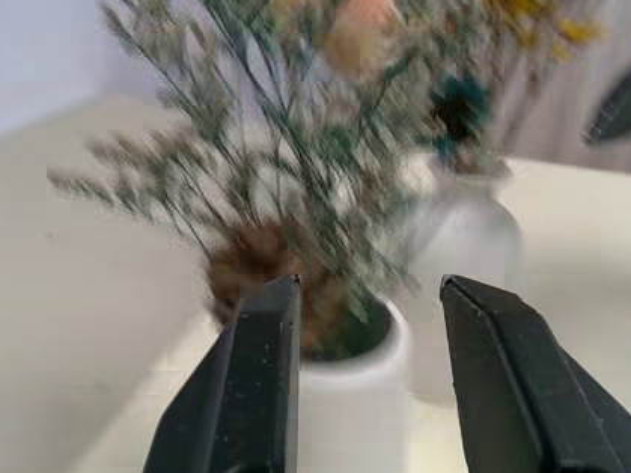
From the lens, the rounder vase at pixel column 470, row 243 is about 12 inches away.
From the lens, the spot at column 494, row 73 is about 11 inches away.
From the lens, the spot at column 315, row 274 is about 6 inches away.
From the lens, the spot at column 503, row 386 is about 3 inches away.
